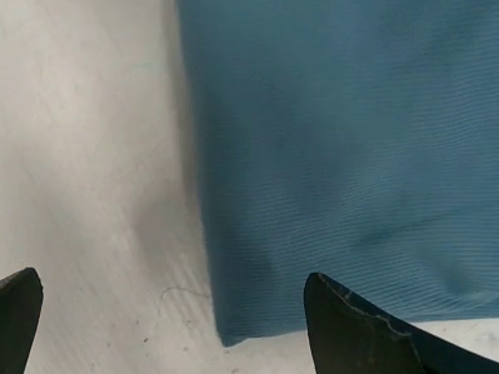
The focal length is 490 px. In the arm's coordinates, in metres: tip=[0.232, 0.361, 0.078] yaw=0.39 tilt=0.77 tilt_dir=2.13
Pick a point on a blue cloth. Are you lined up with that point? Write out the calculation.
Blue cloth: pixel (389, 75)
Spot straight below the gripper: (200, 251)
Offset right in the image ≈ 0.072 m
Offset up in the image ≈ 0.070 m
Image right, in the arm's axes = (cos(yaw), sin(yaw)) = (cos(0.39), sin(0.39)) = (0.925, 0.380)
Image up, in the arm's axes = (-sin(yaw), cos(yaw)) = (-0.380, 0.925)
Move = offset right × image right + offset up × image up = 0.072 × (0.925, 0.380) + 0.070 × (-0.380, 0.925) = (0.040, 0.092) m
New position = tip + move = (0.232, 0.361) + (0.040, 0.092) = (0.272, 0.453) m
Length of the move = √(0.040² + 0.092²) = 0.100 m
Lined up (within 0.02 m)? 0.100 ≥ 0.02, so no
